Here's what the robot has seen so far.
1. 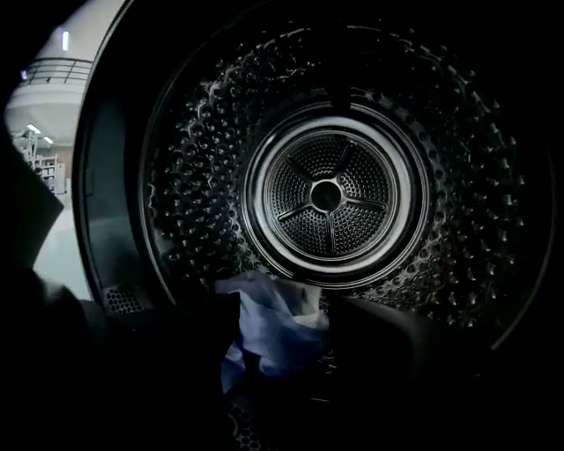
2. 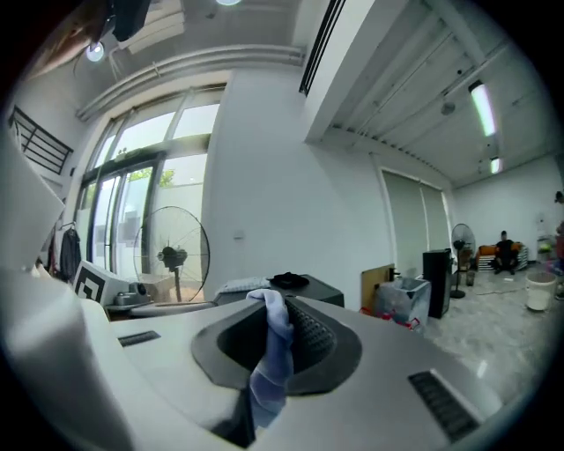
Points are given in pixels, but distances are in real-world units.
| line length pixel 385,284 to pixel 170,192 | 3025 mm |
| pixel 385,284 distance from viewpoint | 1324 mm |
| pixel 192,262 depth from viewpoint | 1090 mm |
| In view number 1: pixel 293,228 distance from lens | 452 mm |
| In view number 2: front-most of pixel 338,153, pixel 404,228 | pixel 338,153 |
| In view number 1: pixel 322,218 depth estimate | 421 mm |
